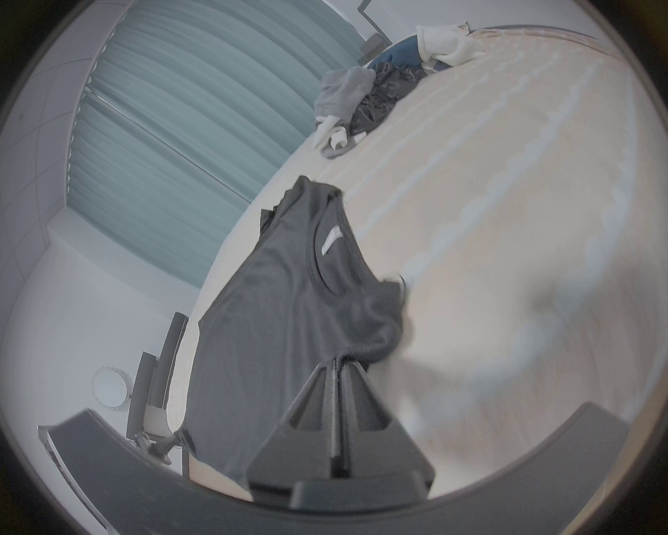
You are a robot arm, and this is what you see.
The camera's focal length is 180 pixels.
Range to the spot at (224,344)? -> roughly 28.8 centimetres
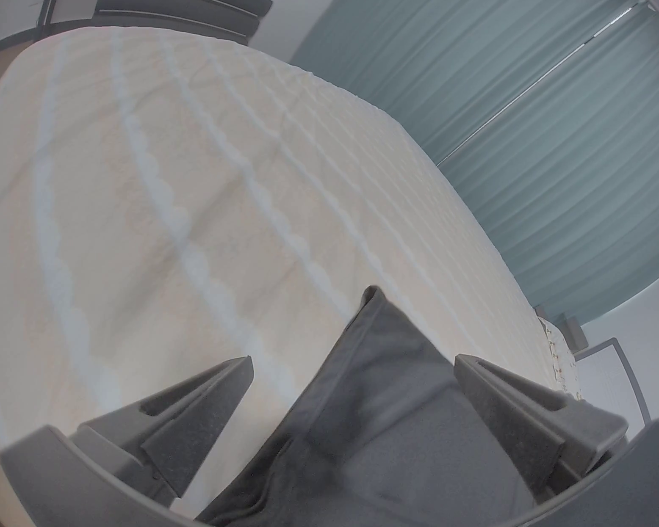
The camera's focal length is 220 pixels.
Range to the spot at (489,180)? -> roughly 117.0 centimetres
